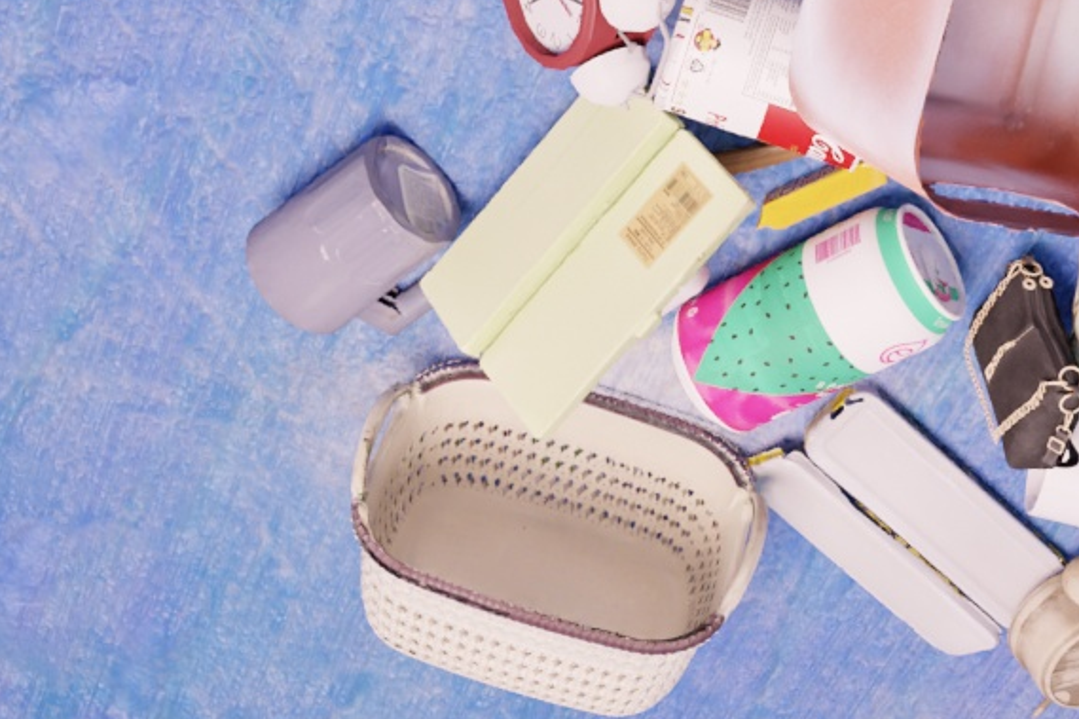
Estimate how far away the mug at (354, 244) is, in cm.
107.1
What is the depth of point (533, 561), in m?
1.024
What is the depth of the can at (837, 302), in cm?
103.8
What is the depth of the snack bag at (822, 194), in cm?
103.2
